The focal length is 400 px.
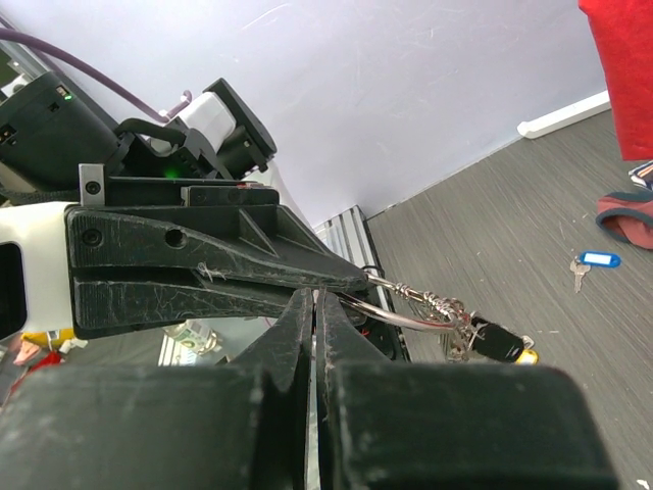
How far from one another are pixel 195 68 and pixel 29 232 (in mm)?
643

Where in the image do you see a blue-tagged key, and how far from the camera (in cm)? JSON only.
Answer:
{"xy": [597, 261], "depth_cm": 55.9}

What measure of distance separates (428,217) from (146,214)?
2.260ft

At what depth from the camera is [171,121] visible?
317 mm

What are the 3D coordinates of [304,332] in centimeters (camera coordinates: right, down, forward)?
(-0.4, 2.0, 9.9)

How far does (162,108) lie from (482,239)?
0.631 m

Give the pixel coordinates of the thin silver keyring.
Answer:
[408, 313]

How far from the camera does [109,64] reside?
2.263ft

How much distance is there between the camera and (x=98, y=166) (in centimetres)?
17.2

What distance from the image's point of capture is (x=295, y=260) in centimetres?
16.9

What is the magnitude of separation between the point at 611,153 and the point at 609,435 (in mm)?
456

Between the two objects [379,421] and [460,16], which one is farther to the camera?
[460,16]

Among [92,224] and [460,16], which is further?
[460,16]

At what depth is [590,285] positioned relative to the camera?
1.796 feet

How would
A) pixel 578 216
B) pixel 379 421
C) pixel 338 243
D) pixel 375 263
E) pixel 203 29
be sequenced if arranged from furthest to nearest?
pixel 338 243 → pixel 375 263 → pixel 203 29 → pixel 578 216 → pixel 379 421

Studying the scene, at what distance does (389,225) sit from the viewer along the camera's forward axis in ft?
2.776

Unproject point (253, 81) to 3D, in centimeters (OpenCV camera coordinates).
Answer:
(-12.4, -30.9, 73.3)

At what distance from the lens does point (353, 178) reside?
89.3 centimetres

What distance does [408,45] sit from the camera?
717 millimetres
